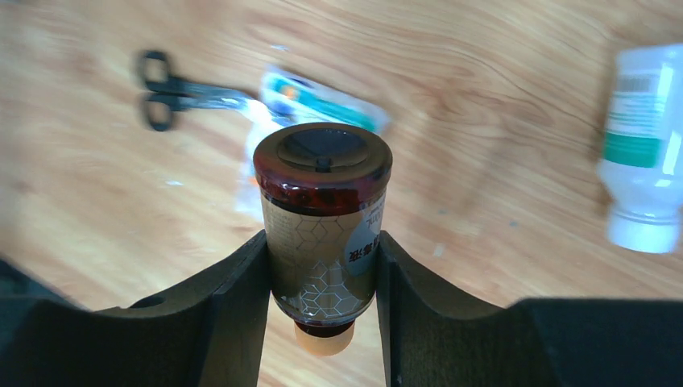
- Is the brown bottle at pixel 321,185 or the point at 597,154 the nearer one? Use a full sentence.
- Between the brown bottle at pixel 321,185 and the point at 597,154, the one more in the foreground is the brown bottle at pixel 321,185.
